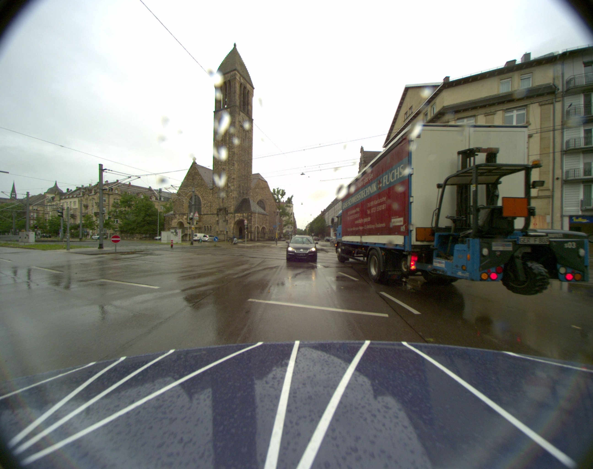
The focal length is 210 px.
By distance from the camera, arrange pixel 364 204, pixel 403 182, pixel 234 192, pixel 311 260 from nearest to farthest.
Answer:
1. pixel 403 182
2. pixel 364 204
3. pixel 311 260
4. pixel 234 192

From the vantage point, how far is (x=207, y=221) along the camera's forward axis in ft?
176

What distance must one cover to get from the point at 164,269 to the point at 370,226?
9.09m

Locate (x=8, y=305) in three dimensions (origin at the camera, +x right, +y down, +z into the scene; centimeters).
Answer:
(-687, 163, 495)

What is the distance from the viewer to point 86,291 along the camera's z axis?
20.2 ft

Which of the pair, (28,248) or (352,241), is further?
(28,248)

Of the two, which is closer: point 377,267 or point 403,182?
point 403,182

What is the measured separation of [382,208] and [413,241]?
177cm

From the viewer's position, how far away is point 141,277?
790 centimetres

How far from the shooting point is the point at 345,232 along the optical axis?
990cm

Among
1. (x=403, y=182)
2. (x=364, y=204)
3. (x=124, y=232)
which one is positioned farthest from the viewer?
(x=124, y=232)

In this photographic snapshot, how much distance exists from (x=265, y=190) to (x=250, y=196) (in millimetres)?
10546

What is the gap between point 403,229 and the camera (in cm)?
465

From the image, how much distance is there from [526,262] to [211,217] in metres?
56.0

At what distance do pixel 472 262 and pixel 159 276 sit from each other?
31.2ft

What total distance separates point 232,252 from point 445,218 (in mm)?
15760

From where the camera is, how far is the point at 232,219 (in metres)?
50.0

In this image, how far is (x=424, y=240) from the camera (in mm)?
4327

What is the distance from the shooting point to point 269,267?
10107mm

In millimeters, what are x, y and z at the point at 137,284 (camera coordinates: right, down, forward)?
(-5259, 1572, 6854)

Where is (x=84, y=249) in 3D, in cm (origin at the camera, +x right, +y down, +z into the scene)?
(-1971, 113, 1921)

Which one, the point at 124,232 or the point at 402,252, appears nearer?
the point at 402,252

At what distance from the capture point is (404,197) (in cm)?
460
